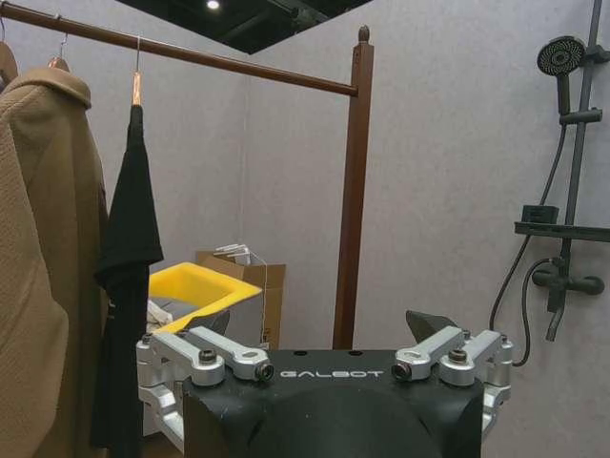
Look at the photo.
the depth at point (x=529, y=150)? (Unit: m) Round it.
Around 1.3 meters.
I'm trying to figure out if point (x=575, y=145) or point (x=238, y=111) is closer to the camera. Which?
Point (x=575, y=145) is closer.
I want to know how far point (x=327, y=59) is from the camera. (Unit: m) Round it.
Around 2.1 meters.
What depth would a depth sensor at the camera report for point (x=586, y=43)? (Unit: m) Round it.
1.2 meters from the camera.
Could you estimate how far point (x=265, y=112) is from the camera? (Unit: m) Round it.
2.5 meters, roughly.
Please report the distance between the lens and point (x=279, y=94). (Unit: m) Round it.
It's roughly 2.4 meters from the lens.
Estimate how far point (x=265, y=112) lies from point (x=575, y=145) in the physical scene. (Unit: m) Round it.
Best guess: 1.8 meters.
